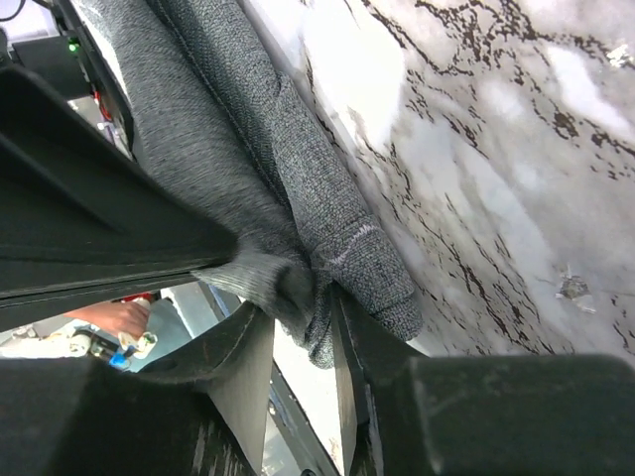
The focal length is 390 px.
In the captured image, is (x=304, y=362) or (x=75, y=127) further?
(x=304, y=362)

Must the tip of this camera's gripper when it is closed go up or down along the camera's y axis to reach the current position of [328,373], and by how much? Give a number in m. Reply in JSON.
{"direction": "down", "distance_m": 0.058}

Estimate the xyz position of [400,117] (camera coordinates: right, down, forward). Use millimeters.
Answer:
(20, -31, 97)

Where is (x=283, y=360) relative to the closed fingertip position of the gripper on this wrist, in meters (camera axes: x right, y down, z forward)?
(-0.022, 0.073, 0.150)

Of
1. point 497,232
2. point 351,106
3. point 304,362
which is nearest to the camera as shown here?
point 497,232

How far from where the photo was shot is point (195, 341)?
9.0 cm

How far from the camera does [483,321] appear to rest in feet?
0.342

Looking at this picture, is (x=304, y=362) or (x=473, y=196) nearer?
(x=473, y=196)

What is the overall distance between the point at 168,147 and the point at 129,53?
44 millimetres

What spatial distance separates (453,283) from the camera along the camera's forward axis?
10.7 cm

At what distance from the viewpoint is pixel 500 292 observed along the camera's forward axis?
0.095 meters

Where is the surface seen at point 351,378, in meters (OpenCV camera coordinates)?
(0.005, 0.024, 0.067)

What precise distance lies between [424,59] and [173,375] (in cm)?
8.1

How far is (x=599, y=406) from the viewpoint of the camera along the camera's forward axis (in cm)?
3.1

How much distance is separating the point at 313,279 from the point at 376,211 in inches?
1.20

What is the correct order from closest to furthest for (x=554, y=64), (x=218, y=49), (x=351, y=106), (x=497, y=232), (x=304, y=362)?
(x=554, y=64) → (x=497, y=232) → (x=351, y=106) → (x=218, y=49) → (x=304, y=362)

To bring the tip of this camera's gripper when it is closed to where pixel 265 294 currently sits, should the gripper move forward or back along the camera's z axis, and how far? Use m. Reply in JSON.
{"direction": "back", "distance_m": 0.030}

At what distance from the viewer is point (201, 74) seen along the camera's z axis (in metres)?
0.150

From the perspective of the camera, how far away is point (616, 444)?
0.029 metres

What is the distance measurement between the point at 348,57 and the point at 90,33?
401mm

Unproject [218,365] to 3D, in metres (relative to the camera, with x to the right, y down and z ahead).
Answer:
(-0.019, 0.024, 0.074)

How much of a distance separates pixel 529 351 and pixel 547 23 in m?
0.072

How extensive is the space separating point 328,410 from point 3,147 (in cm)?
22.8

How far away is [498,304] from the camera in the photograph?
97 millimetres

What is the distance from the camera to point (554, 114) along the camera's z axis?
0.222 feet

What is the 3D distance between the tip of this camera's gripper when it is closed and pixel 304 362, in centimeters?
12.2

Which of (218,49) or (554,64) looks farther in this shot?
(218,49)
